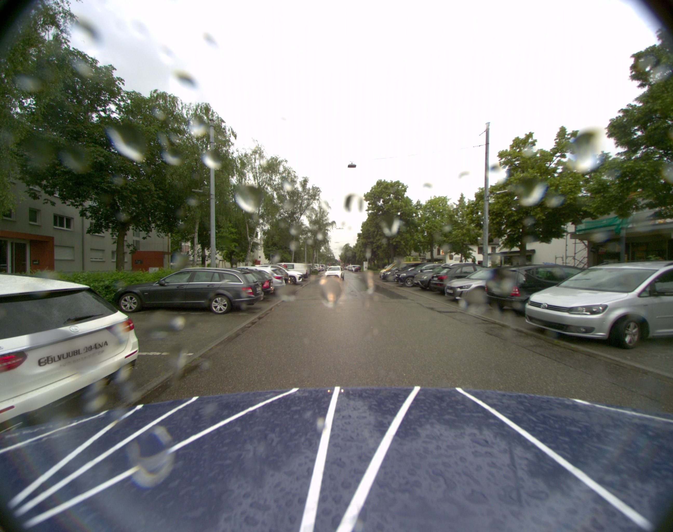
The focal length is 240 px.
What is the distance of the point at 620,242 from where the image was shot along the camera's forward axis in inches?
671

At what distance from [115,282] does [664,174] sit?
23.6 meters

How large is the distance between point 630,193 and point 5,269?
3516 centimetres

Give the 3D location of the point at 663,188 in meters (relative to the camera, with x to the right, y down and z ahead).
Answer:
(14.15, -3.49, 10.29)

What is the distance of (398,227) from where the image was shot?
29405 mm

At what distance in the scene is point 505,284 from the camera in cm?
759

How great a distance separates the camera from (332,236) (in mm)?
39608

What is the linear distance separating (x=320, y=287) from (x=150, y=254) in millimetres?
26151

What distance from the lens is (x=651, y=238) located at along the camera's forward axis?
15.4 m

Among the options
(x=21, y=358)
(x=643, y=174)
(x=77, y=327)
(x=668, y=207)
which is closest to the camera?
(x=21, y=358)

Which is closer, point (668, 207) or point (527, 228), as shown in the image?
point (668, 207)

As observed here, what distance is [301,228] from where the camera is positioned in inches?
1403

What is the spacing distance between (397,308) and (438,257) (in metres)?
50.1

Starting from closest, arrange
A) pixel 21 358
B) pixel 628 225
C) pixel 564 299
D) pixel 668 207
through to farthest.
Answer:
pixel 21 358, pixel 564 299, pixel 668 207, pixel 628 225

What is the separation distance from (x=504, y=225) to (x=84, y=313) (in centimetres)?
2075

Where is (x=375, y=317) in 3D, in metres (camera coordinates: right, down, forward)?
(1.21, 1.56, 7.55)

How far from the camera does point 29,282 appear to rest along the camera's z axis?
618cm

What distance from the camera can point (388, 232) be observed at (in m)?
31.0

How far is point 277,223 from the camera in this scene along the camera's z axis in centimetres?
3194

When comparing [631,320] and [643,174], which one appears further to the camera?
[643,174]

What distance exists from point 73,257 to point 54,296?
28727mm

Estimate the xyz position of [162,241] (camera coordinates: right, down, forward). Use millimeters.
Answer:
(-24609, -3810, 33207)

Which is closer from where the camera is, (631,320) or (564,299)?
(631,320)
